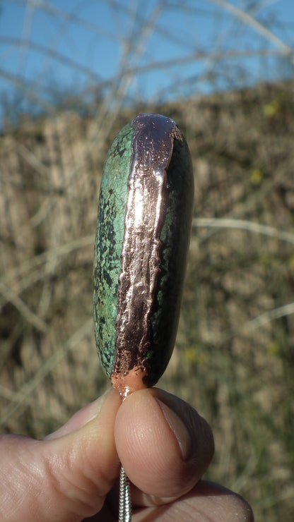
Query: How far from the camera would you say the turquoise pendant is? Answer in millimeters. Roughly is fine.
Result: 134 millimeters
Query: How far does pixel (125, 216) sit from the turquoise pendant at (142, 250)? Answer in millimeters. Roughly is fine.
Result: 7 millimeters
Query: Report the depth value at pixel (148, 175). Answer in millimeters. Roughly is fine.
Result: 134 millimeters
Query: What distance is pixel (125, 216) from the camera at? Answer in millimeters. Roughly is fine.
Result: 134 millimeters
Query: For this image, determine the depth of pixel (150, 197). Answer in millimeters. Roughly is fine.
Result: 133 millimeters
